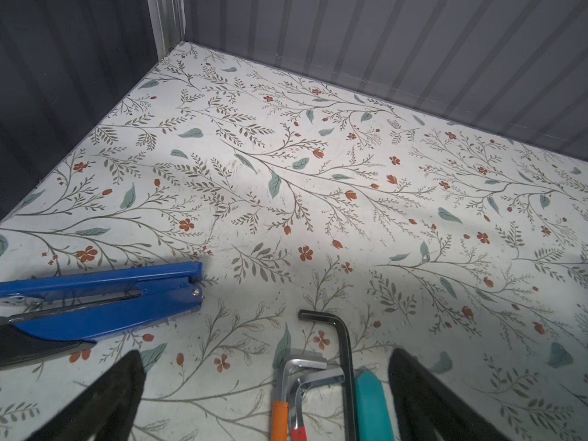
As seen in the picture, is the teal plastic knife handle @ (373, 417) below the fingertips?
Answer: Yes.
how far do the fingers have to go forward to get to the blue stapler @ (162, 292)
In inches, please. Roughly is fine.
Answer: Around 4 inches.
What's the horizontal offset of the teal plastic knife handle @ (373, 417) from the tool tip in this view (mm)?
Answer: 83 millimetres to the right.
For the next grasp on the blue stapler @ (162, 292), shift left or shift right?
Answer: Left.
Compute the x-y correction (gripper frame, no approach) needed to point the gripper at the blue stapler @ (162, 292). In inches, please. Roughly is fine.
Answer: 3 inches to the left / 2 inches down.
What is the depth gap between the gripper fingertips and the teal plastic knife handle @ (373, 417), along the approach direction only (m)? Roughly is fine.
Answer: Around 0.04 metres.
